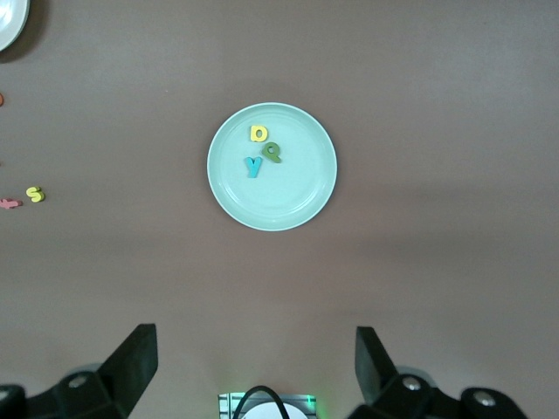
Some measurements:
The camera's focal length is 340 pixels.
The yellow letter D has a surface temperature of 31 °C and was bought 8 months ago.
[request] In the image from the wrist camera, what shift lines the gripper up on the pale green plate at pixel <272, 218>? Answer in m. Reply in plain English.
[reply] In the wrist camera view, aligning the jaws with the pale green plate at pixel <272, 218> takes a move of 0.000 m to the right and 0.001 m up.
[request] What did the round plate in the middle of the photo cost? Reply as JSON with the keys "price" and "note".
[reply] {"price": null, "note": "The price can't be told from the photo."}
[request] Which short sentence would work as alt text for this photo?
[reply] Colourful letters D, R and Y sit on a pale turquoise plate on a plain surface, with dark gripper parts at the bottom.
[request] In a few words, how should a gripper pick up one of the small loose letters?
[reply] Pinch it gently by its edges.
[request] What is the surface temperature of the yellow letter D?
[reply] The yellow letter D has a surface temperature of 31 °C.
